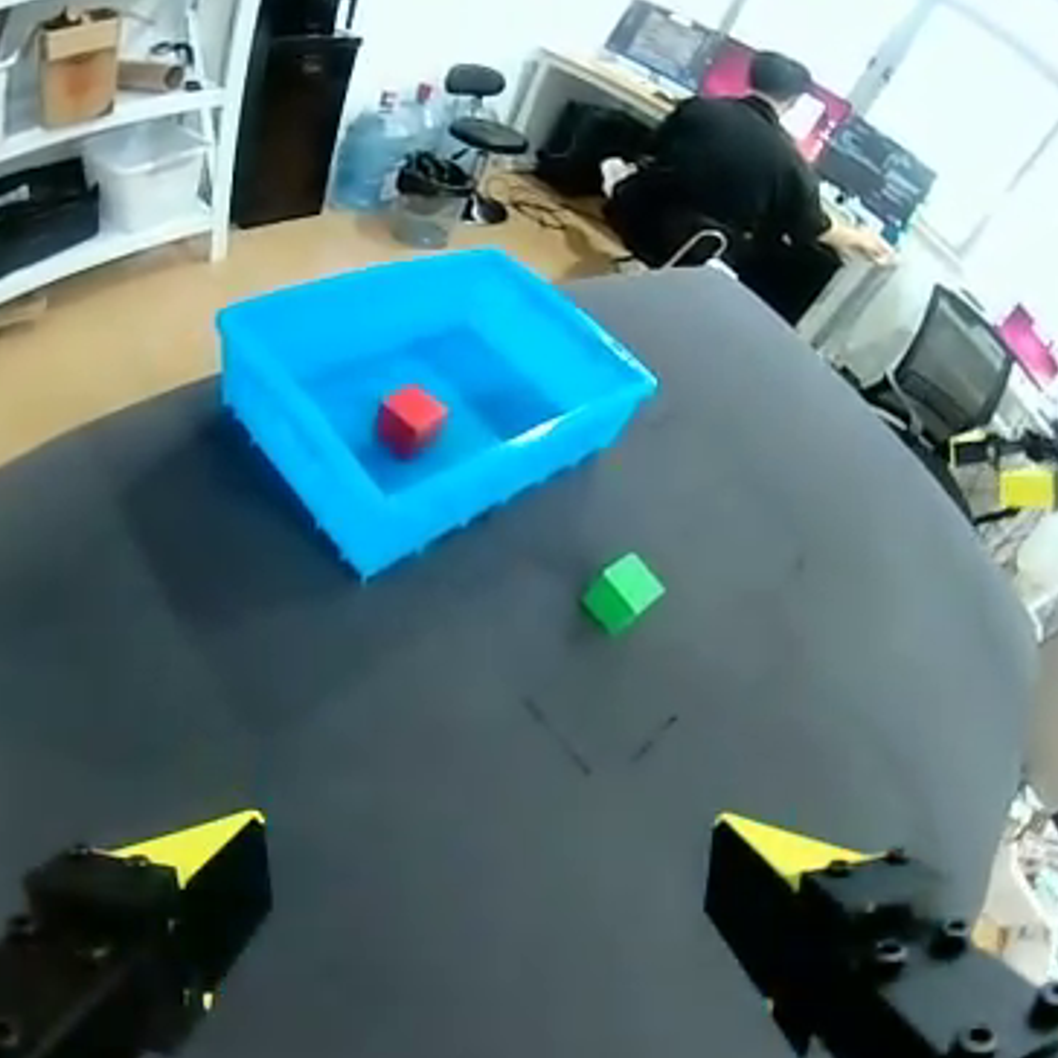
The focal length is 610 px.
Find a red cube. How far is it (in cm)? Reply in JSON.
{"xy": [411, 420], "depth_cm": 33.7}
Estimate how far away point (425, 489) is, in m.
0.268
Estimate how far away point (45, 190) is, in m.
1.013
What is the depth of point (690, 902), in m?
0.280
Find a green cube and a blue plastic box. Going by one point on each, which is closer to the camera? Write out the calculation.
Green cube: pixel (623, 588), depth ~ 32.9 cm
Blue plastic box: pixel (533, 382), depth ~ 43.6 cm
Depths: 32.9 < 43.6
Answer: green cube
